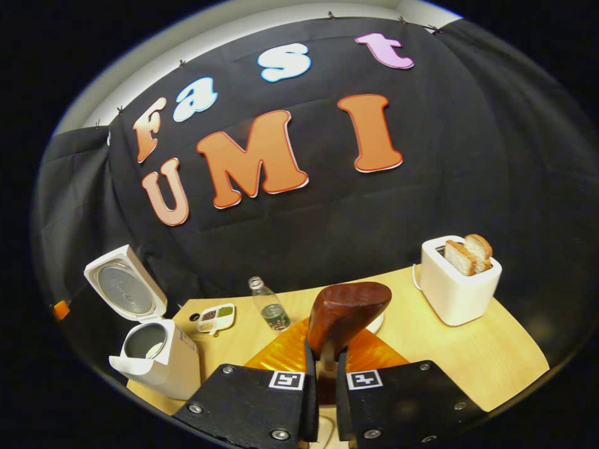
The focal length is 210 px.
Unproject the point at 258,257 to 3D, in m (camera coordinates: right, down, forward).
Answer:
(-0.163, 0.146, 0.759)

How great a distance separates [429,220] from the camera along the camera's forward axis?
0.602m

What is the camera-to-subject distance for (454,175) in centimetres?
52.7

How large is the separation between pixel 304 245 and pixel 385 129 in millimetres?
534

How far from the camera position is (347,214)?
64.9cm

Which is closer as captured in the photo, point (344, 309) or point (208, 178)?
point (344, 309)

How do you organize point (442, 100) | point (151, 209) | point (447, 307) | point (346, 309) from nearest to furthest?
point (346, 309)
point (447, 307)
point (442, 100)
point (151, 209)

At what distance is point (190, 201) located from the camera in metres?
0.724

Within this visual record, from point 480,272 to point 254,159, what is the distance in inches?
28.28

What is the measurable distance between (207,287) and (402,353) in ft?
2.908

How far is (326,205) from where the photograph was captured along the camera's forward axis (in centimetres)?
65.1

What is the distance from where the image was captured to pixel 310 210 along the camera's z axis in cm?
66.4

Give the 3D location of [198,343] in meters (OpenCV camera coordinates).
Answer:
(-0.355, 0.439, 0.492)

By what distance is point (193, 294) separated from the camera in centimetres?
90.6

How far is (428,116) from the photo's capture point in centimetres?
48.0

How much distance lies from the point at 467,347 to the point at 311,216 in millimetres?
628

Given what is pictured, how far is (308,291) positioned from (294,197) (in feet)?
1.202

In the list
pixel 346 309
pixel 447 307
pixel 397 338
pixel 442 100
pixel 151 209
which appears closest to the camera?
pixel 346 309

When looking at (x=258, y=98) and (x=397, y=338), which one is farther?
(x=258, y=98)

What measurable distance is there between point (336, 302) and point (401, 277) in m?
0.614

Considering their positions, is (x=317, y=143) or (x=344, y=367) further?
(x=317, y=143)

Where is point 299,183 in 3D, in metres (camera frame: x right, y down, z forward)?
(-0.001, -0.153, 0.638)

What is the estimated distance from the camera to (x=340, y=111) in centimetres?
53.8
